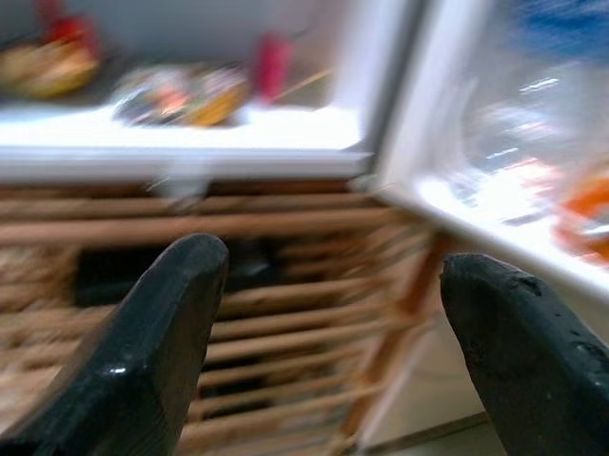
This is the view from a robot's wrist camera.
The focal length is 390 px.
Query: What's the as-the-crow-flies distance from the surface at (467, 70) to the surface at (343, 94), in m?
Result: approximately 0.161 m
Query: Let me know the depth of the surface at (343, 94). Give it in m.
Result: approximately 0.361 m
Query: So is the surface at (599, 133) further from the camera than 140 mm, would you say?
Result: yes
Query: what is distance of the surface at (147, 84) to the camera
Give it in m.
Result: approximately 0.363 m
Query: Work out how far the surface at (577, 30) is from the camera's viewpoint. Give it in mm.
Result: approximately 178 mm
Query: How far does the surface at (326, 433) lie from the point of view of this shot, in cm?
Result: approximately 81.6 cm
